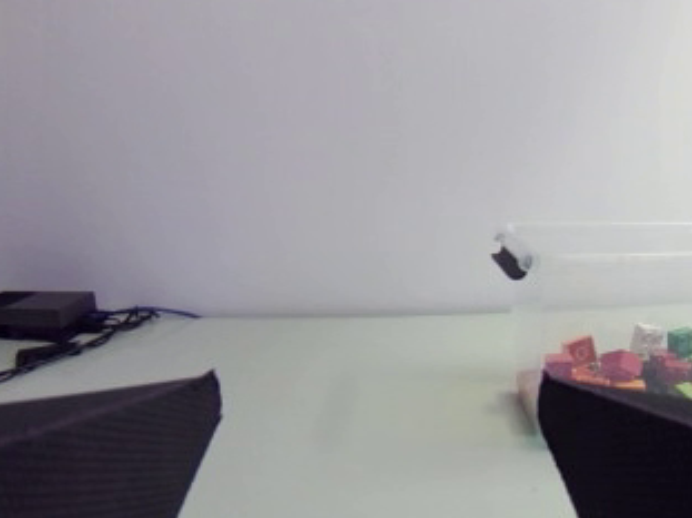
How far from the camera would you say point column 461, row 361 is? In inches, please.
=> around 23.9in
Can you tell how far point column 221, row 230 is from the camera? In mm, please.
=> around 815mm
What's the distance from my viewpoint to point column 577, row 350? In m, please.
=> around 0.371m
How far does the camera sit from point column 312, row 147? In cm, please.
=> around 77.4cm
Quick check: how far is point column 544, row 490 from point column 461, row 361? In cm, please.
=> around 27.0cm
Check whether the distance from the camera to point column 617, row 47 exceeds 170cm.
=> no
